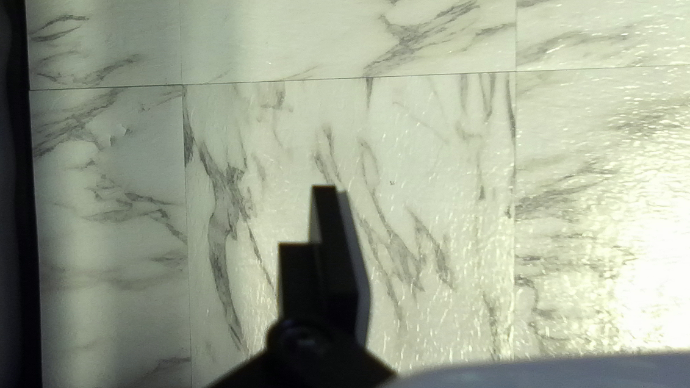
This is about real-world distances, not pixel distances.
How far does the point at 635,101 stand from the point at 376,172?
233 mm

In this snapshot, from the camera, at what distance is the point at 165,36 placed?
0.62 meters

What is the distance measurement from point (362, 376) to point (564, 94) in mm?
574

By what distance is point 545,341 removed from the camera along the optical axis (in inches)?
25.03

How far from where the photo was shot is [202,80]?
625 mm

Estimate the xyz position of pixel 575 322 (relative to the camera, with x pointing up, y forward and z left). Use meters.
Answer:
(-0.118, 0.635, -0.208)

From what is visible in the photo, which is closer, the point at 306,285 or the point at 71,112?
the point at 306,285

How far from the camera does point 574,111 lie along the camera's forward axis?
2.049 ft

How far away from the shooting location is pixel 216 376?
2.099ft

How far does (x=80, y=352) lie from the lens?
0.64 metres

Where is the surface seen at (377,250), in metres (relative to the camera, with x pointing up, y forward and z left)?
(-0.054, 0.633, -0.030)

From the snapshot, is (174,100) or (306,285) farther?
(174,100)

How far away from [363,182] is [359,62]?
0.11 m

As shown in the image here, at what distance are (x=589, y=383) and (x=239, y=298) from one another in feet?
1.90

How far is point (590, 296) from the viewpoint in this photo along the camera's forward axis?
0.63 metres

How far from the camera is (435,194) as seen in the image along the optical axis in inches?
24.79

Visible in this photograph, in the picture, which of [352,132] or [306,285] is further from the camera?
[352,132]

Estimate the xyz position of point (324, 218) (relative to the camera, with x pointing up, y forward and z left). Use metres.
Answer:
(-0.005, 0.126, 0.004)

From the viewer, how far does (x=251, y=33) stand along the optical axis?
2.043 ft

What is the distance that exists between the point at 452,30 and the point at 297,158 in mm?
181

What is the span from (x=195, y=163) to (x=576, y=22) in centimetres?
36.6
